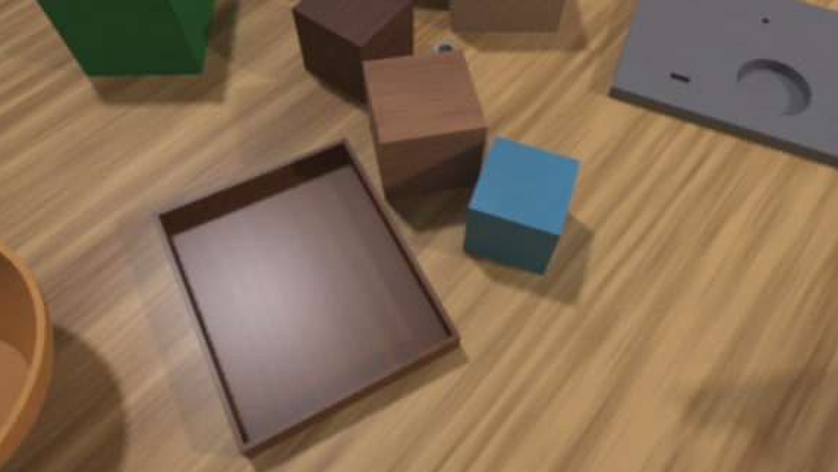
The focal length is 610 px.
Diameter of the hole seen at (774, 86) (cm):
4.4
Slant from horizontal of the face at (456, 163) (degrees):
90
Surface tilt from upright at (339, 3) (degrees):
90
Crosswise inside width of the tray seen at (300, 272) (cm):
9.2
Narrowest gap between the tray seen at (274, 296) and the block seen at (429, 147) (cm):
0.4
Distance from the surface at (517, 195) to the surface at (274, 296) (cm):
12.0
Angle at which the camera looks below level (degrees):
62
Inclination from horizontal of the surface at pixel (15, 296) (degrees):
61
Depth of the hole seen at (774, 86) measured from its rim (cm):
0.7
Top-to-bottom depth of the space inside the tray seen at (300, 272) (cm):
1.2
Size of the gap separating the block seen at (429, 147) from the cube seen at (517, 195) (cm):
0.4
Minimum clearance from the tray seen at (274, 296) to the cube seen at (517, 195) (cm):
2.5
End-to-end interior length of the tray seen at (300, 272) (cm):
11.5
